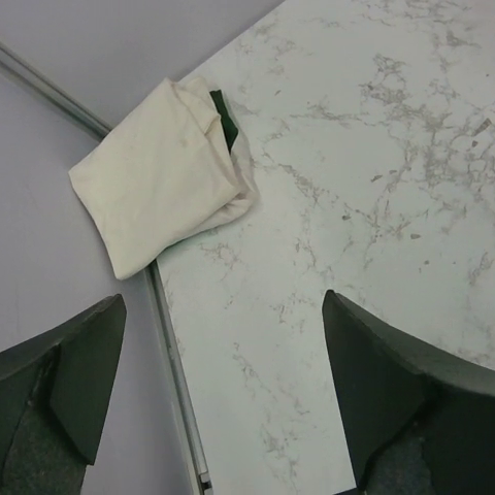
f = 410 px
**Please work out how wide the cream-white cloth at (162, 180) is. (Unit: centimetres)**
Maybe 24.9 centimetres.

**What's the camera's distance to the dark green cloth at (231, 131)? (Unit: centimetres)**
About 61.5 centimetres.

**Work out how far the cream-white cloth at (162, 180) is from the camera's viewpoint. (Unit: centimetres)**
About 59.8 centimetres from the camera.

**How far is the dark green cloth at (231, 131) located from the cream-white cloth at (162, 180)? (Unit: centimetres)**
I'd say 13.0 centimetres.

